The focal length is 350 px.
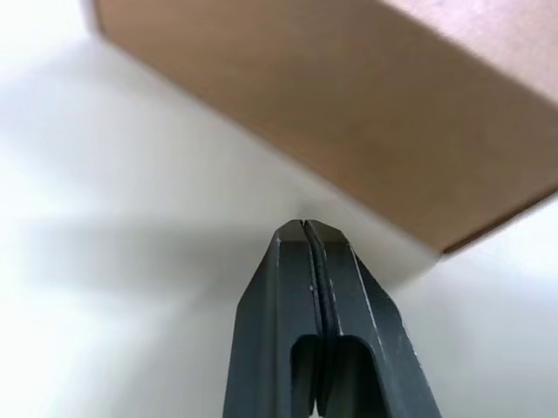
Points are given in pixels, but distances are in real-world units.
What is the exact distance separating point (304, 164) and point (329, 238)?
41 millimetres

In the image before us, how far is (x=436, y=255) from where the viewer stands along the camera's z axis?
0.110 metres

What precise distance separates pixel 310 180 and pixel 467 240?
50mm

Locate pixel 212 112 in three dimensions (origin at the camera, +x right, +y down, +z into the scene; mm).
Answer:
(-23, -33, 117)

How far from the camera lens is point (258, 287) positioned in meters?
0.068

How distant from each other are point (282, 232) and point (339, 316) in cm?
2.8

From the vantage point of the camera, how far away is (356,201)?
11.3cm

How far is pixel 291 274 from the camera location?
0.218ft

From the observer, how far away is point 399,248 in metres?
0.110

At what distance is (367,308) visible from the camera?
0.200 feet

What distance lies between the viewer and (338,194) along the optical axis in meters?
0.114

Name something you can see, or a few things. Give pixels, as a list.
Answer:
- box (366, 114)

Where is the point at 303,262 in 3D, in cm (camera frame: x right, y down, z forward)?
(0.5, 1.1, 7.0)

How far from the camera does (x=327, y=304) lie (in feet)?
0.201
